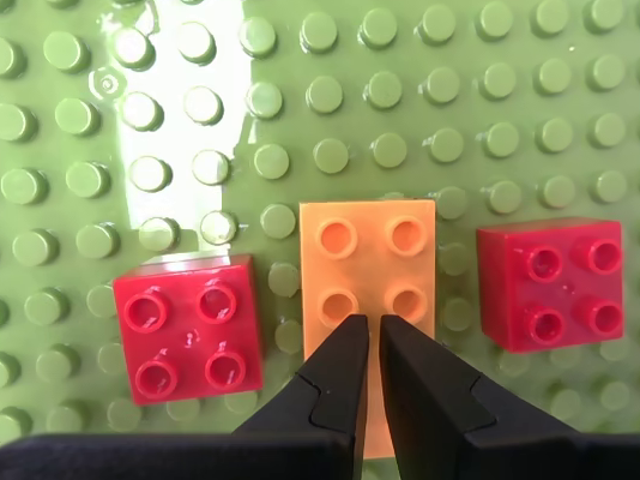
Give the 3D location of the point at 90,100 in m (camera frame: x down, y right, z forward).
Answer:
(-0.037, -0.061, 0.127)

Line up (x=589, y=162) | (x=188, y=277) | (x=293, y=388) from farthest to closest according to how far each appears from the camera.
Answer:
(x=589, y=162)
(x=188, y=277)
(x=293, y=388)

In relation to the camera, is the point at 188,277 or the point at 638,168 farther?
the point at 638,168

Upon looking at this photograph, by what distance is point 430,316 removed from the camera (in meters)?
0.119

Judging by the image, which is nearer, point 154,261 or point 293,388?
point 293,388

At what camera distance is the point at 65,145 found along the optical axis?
128 millimetres

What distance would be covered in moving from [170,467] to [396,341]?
2.34 inches

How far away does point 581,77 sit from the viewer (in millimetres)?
133

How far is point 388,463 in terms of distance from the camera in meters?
0.146

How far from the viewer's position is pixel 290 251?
0.135m

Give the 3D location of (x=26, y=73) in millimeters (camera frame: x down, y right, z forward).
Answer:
(-43, -76, 125)

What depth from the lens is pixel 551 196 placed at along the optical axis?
13.4 centimetres

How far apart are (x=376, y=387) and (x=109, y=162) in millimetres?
92

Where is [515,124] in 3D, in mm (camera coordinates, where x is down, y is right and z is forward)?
(-33, 56, 134)

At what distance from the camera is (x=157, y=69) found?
5.00 inches

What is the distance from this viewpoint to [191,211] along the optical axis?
13.2 cm

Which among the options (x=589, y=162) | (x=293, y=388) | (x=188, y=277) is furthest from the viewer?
(x=589, y=162)

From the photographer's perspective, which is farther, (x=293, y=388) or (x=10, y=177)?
(x=10, y=177)

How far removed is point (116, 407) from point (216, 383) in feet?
0.137

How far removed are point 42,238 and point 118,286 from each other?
31 millimetres

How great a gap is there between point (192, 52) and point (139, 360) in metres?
0.080

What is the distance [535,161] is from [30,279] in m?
0.146

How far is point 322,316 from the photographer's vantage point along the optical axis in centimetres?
11.5
